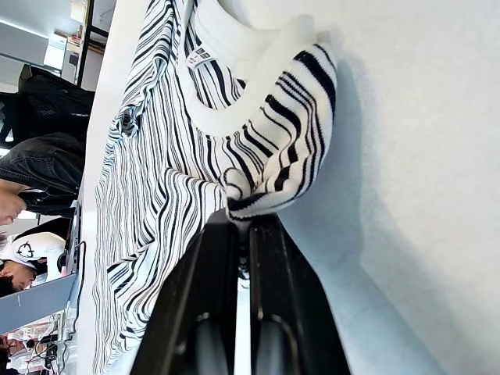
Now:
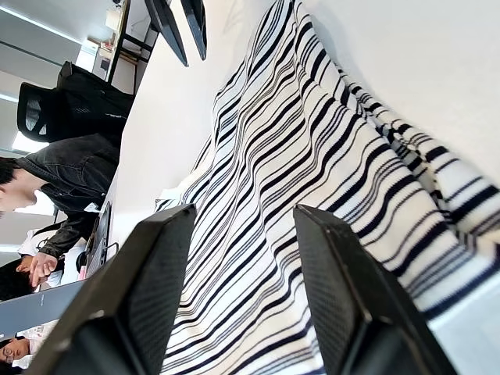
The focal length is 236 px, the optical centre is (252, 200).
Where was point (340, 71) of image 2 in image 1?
moved
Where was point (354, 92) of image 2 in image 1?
moved
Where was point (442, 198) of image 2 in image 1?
moved
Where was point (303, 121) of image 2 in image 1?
moved
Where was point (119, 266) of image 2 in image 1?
on the gripper
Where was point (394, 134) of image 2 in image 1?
moved
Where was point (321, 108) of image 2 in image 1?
moved
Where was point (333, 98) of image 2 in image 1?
moved
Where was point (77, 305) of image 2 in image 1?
on the gripper
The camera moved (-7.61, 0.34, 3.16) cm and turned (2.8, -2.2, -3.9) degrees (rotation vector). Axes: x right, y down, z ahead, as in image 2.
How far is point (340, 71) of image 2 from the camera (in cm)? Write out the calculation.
Match in image 1: it moved, so can't triangulate
Depth ≈ 15.0 cm
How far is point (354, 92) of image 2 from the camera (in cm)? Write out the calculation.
Match in image 1: it moved, so can't triangulate
Depth ≈ 13.9 cm
